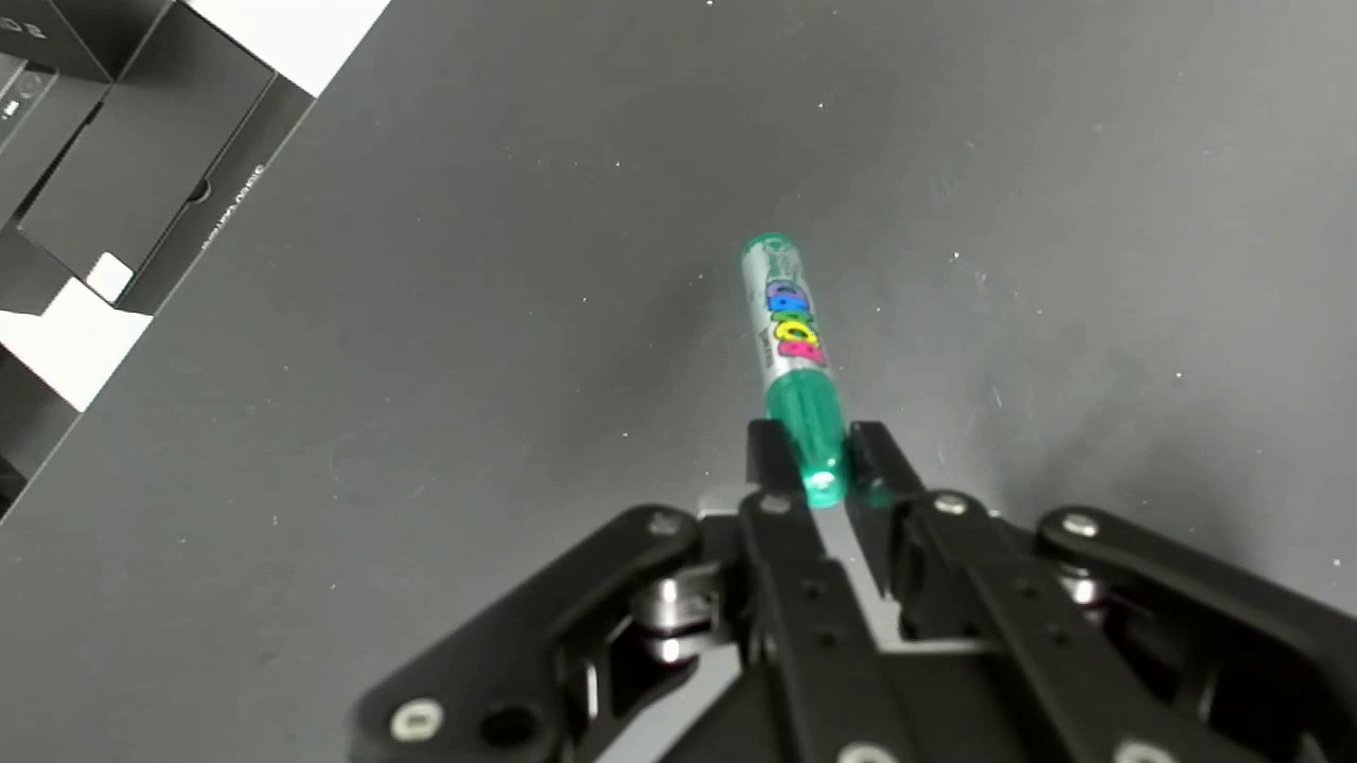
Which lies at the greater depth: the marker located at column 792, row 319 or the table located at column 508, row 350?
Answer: The table.
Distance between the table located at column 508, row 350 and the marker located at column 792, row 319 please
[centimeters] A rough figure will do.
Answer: About 20 cm.
